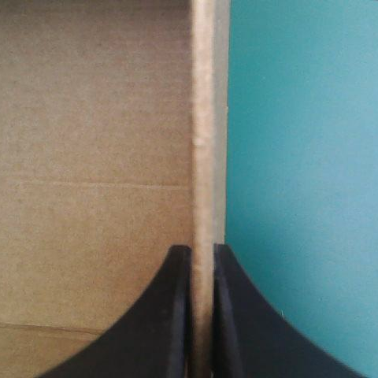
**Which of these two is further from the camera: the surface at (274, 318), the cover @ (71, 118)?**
The cover @ (71, 118).

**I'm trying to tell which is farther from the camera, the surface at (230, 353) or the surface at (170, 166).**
The surface at (170, 166).

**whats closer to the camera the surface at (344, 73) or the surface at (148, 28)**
The surface at (148, 28).

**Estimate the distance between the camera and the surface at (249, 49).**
17.9 in.

